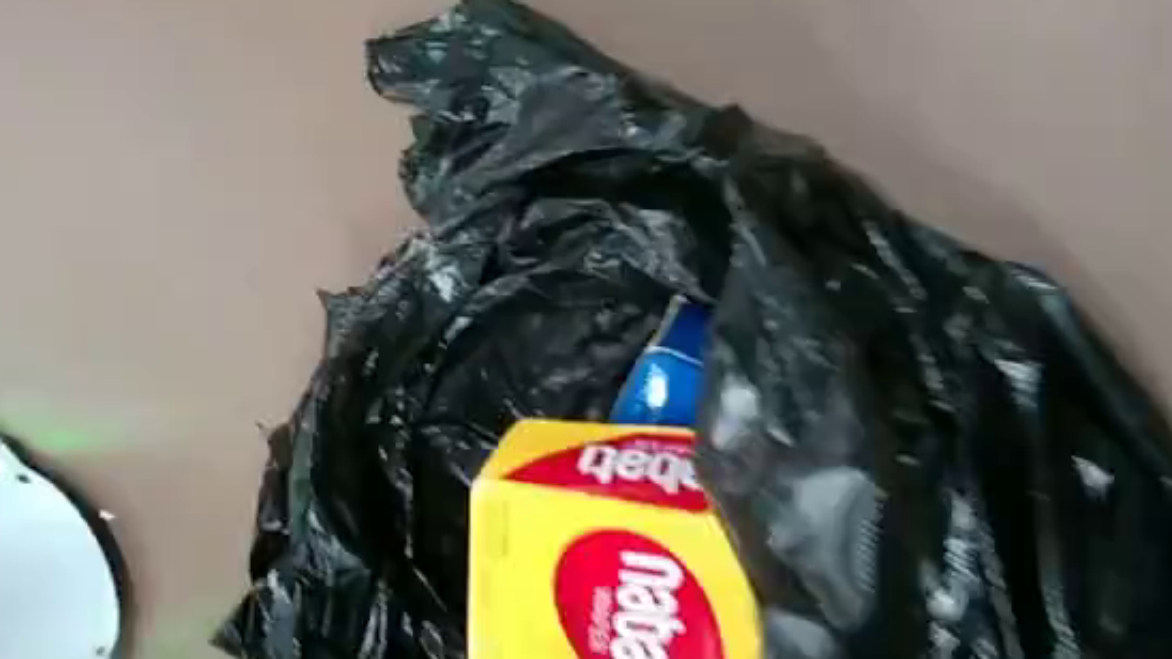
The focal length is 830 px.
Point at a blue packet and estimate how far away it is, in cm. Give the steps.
Pixel: (661, 371)
Edges: (649, 424), (707, 307)
Size in the image = √((707 − 649)² + (424 − 307)²) = 131 px
Actual size ≈ 4.3 cm
Depth = focal length × actual size ÷ size in the image = 830 × 4.3 ÷ 131 = 27.2 cm
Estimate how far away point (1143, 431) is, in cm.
23.8
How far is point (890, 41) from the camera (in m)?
0.256
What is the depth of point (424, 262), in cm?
33.6
